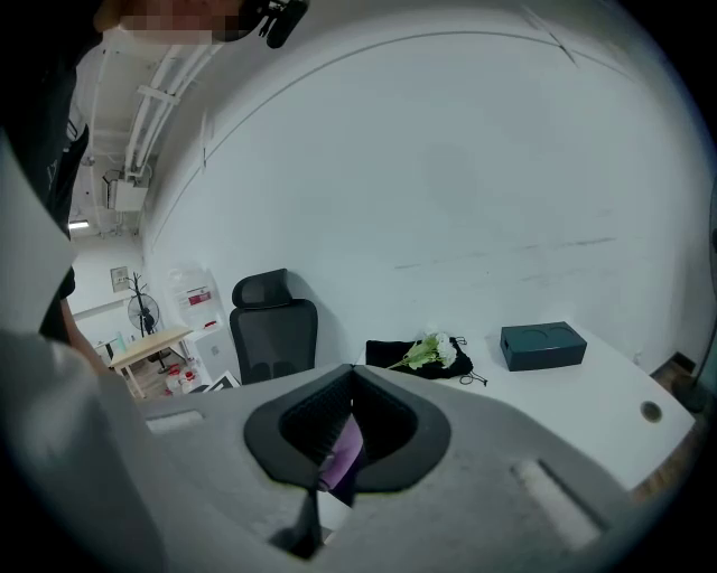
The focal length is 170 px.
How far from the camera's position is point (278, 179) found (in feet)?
2.276

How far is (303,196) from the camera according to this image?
26.19 inches

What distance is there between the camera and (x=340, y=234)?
2.106ft

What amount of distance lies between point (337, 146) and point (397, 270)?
55.1 centimetres

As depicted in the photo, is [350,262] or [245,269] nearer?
[350,262]

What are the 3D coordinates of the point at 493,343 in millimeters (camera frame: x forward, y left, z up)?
(478, -495, -214)

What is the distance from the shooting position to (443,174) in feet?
1.542

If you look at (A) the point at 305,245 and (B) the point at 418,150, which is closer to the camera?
(B) the point at 418,150

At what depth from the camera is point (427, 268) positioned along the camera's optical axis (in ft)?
1.820

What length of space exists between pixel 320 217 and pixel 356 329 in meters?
0.487

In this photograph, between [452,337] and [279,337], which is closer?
[452,337]

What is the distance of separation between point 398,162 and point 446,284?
461mm

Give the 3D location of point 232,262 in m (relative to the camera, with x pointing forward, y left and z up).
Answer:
(0.925, 0.758, 0.127)

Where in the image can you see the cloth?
[342, 451]

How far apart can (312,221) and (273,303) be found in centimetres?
40.0

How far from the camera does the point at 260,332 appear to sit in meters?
0.742

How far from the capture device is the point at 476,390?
328 millimetres

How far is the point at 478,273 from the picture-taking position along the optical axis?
49.4cm
